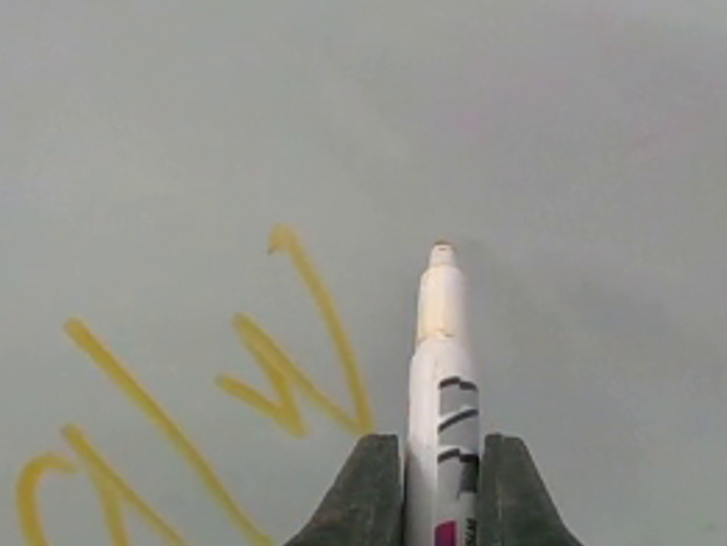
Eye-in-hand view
The picture puts pixel (90, 508) at a depth of 232 millimetres.
From where the picture was taken, pixel (608, 427) is about 237 millimetres away.
Of pixel (508, 366) and pixel (382, 480), nearest the camera position is pixel (382, 480).
Relative to the camera, pixel (499, 185) sits at a depth of 206 millimetres.
The Euclidean distance from pixel (435, 9) to pixel (382, 480) measures 94 millimetres.
The distance from the camera to pixel (435, 9) is 189 millimetres.
